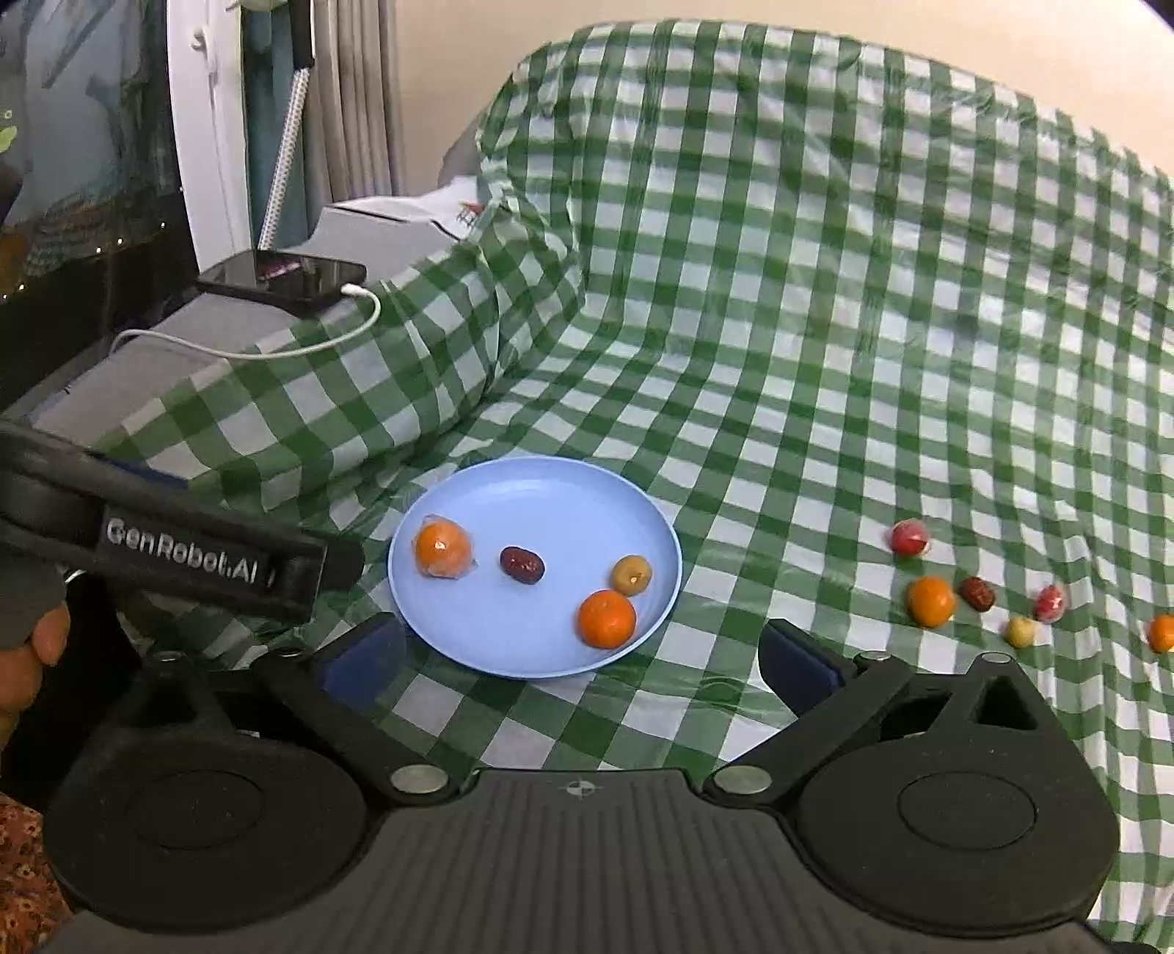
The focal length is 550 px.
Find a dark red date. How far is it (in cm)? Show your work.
Location: (521, 563)
Edge pixels: (499, 558), (544, 573)
Size in the image = √((544 - 499)² + (573 - 558)²) = 47 px
Physical size ≈ 3.3 cm
Distance from the camera = focal length · physical size / size in the image = 550 · 3.3 / 47 = 38.6 cm
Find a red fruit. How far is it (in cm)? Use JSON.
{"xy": [910, 536], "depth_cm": 39.4}
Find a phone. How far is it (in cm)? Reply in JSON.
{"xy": [284, 277], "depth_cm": 38.2}
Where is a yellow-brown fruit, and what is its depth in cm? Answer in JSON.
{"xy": [632, 574], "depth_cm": 36.0}
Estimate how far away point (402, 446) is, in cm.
42.3
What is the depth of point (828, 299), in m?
0.564
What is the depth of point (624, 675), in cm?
32.4
